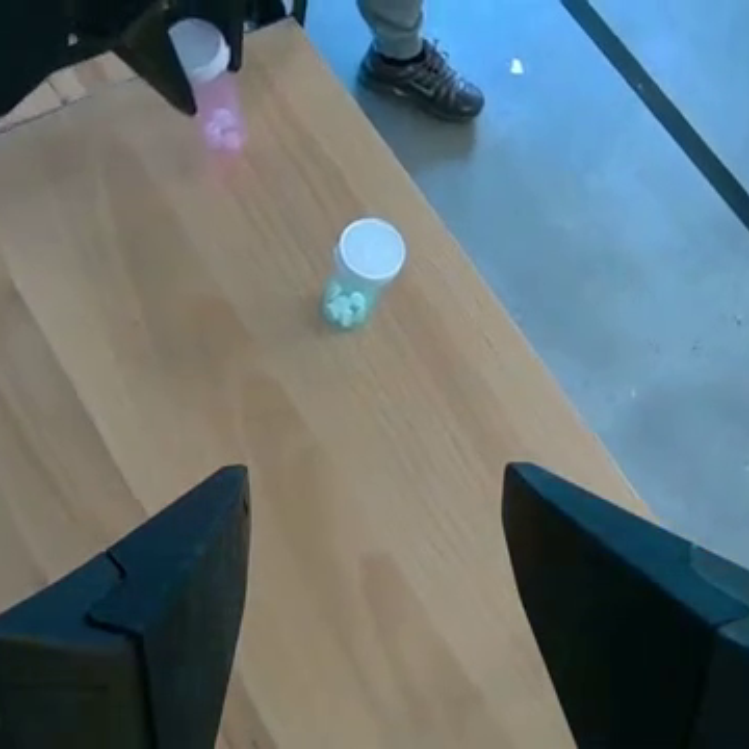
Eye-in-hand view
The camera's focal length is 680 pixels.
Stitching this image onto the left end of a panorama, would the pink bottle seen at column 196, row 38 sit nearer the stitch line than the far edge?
no

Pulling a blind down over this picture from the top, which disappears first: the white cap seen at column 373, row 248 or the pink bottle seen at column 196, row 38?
the pink bottle

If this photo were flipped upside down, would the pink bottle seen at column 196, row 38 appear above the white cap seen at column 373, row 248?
no

